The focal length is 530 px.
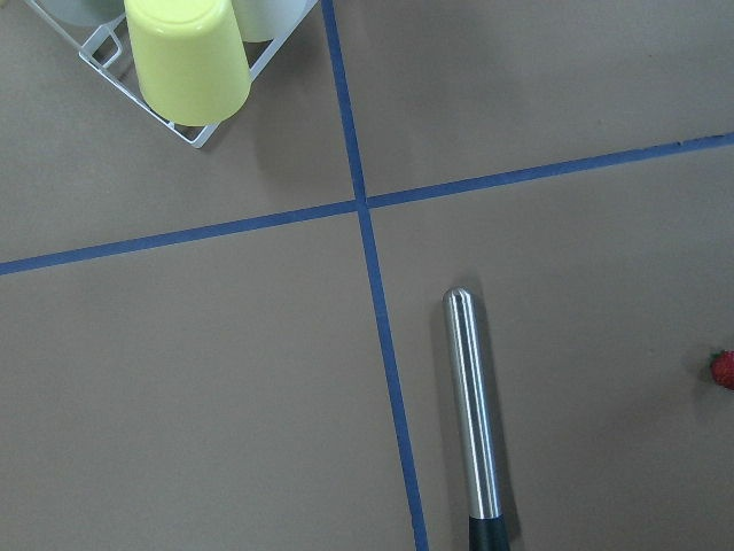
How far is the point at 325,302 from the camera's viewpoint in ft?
1.428

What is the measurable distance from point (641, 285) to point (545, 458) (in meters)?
0.158

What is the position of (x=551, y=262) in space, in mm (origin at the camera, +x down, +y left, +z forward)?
(-13, -148, 431)

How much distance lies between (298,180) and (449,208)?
0.127m

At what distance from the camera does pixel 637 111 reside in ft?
1.437

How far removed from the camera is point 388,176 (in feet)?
1.449

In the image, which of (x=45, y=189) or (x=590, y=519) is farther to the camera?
(x=45, y=189)

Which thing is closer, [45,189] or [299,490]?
[299,490]

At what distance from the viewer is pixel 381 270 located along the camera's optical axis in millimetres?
436

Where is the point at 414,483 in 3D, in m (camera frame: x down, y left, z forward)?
(0.162, -0.037, 0.421)

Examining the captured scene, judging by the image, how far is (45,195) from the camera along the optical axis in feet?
1.481

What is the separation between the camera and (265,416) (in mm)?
429

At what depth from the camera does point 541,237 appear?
43.3 centimetres

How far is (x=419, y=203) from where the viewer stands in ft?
1.440

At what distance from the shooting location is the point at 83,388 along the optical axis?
43.7cm

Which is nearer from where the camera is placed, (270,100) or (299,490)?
(299,490)

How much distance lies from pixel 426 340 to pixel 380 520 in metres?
0.146

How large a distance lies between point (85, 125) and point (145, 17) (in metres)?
0.203

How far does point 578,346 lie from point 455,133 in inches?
7.82

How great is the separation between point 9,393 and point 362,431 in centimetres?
29.4

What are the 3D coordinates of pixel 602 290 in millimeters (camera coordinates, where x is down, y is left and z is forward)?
(10, -188, 427)
